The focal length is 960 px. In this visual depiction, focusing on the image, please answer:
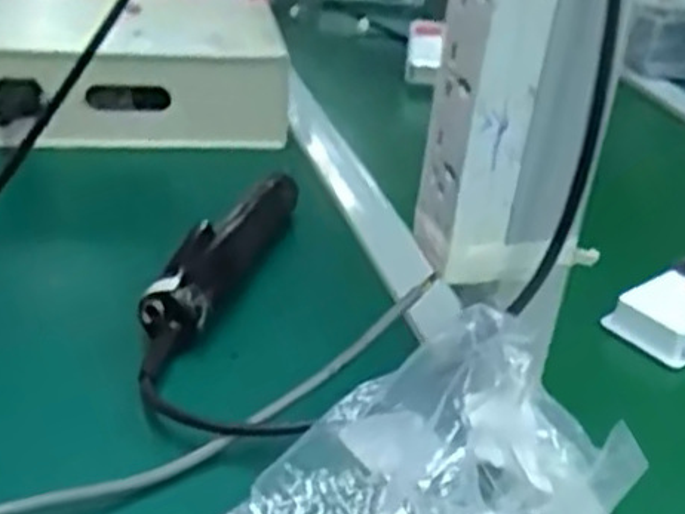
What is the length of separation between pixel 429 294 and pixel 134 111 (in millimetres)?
411

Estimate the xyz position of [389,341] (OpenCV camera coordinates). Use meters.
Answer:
(0.025, 0.045, 0.508)

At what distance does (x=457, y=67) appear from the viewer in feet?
1.489

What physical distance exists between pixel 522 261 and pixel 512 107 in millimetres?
88

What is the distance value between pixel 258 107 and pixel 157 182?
4.38 inches

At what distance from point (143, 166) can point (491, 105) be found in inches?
17.64

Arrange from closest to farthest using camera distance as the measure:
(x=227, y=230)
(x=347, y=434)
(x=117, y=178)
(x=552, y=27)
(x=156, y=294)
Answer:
1. (x=552, y=27)
2. (x=347, y=434)
3. (x=156, y=294)
4. (x=227, y=230)
5. (x=117, y=178)

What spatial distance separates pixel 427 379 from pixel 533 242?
9.1cm

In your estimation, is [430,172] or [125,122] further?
[125,122]

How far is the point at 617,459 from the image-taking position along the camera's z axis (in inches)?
17.97

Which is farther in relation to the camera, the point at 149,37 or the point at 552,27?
the point at 149,37

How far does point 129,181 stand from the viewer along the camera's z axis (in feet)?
2.597

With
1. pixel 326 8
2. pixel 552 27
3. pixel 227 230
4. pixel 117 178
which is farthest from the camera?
pixel 326 8

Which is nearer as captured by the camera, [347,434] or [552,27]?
[552,27]

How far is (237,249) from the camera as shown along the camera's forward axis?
0.646 meters

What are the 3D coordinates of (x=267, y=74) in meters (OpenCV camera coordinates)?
(-0.062, -0.152, 0.811)

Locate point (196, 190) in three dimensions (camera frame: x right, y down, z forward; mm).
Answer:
(-117, -54, 781)

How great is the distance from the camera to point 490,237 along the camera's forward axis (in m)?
0.479

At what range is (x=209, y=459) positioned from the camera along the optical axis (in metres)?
0.488

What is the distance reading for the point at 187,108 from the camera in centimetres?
83.2

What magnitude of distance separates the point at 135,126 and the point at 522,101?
18.85 inches

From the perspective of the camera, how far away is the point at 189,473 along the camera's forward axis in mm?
482

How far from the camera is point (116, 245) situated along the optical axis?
2.360 feet
